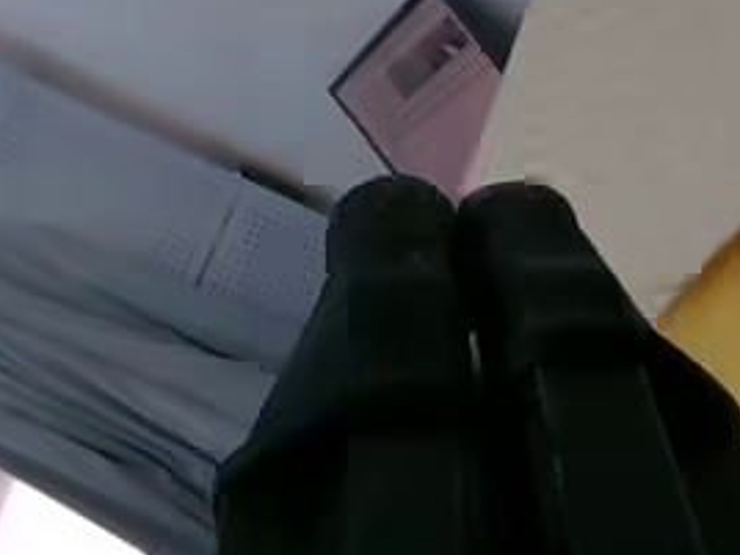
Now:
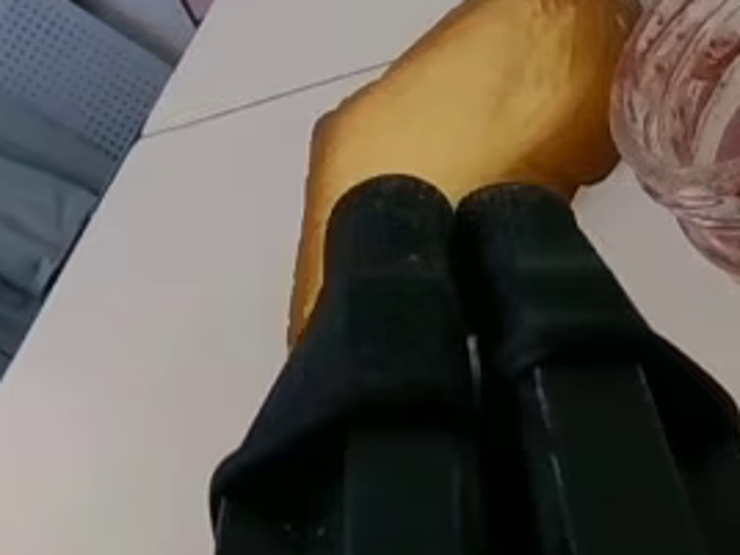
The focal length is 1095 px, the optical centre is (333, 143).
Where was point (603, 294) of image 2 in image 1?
on the gripper
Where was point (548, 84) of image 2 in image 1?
out of view
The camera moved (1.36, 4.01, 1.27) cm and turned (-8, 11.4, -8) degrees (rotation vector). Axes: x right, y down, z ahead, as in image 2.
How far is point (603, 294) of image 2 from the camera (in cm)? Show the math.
In image 1: it moves with the camera, so can't triangulate
Depth: about 7.5 cm
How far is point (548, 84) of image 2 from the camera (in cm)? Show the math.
In image 1: out of view, so can't triangulate
Depth: about 30.8 cm
